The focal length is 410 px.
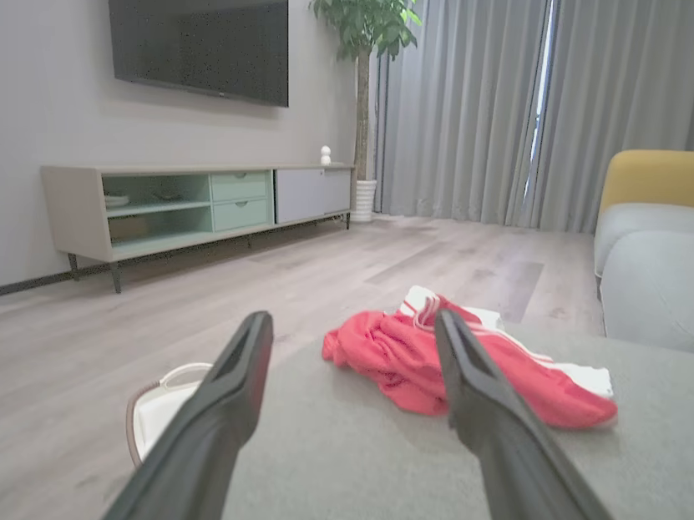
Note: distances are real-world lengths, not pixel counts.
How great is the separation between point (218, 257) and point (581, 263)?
2.10 m

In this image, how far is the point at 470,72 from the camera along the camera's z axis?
359.4 centimetres

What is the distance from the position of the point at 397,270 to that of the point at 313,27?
2.03 meters

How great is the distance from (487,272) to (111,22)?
205.5cm

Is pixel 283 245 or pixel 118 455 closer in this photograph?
pixel 118 455

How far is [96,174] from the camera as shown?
152.2 cm

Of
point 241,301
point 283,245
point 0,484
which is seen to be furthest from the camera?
point 283,245

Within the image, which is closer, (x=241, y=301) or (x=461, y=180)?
(x=241, y=301)

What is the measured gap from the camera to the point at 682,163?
90.98 inches

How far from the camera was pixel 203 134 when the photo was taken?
236.2 centimetres

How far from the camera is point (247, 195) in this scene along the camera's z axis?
7.318ft

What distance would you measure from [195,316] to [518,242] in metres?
2.31

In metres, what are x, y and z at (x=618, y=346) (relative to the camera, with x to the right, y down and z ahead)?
(0.306, 0.098, 0.445)

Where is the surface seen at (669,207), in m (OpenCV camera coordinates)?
(1.688, -0.277, 2.102)

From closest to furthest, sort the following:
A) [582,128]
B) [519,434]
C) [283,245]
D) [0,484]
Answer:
[519,434]
[0,484]
[283,245]
[582,128]

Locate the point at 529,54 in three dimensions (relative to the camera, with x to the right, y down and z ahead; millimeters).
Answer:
(1467, -1654, 3361)

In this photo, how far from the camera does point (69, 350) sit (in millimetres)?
1211

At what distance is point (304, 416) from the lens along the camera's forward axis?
0.34 m

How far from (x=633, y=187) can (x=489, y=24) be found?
74.10 inches

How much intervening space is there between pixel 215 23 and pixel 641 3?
2.97 meters

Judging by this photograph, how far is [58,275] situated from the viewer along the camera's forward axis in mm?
1807

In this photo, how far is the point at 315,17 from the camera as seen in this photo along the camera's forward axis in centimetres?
304.9

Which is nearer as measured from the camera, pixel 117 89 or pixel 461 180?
pixel 117 89
